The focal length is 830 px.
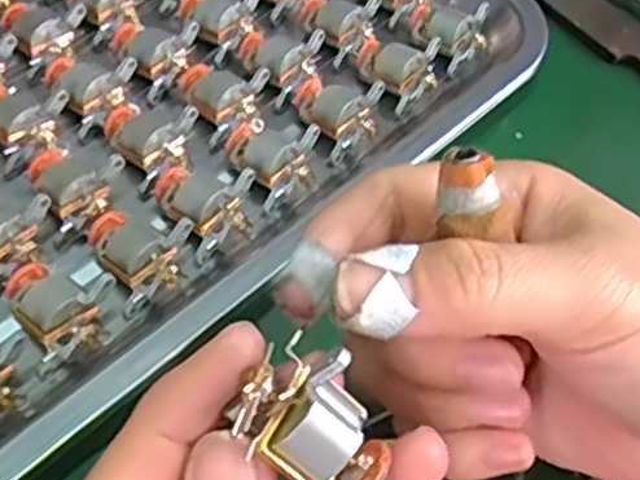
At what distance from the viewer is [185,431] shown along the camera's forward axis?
16.3 cm

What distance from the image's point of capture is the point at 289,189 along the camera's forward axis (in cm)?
29.2

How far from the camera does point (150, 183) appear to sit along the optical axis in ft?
0.970

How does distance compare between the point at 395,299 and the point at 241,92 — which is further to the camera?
the point at 241,92

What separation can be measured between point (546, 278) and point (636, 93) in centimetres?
20.2

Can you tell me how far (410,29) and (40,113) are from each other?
149 millimetres

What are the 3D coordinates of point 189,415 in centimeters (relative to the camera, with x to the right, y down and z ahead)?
(-2.4, 3.3, 16.3)

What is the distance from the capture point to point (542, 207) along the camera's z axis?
0.194 metres

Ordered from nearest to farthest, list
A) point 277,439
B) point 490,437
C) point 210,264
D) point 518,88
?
1. point 277,439
2. point 490,437
3. point 210,264
4. point 518,88

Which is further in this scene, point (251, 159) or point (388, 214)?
point (251, 159)

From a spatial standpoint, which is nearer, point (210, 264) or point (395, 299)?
point (395, 299)

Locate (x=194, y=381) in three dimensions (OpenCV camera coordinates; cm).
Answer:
(-2.3, 2.6, 16.4)

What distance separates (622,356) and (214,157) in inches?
7.39

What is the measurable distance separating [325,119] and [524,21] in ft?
0.333

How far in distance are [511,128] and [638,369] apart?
169mm

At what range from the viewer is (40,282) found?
267 mm

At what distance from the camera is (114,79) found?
0.314 m

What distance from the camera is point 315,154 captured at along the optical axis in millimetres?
318

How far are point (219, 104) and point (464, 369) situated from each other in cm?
16.5

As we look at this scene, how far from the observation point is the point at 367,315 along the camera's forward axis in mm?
163

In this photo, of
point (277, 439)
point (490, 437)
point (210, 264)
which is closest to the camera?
point (277, 439)

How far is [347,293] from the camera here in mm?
164

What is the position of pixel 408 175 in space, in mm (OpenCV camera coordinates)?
(21, -16, 198)
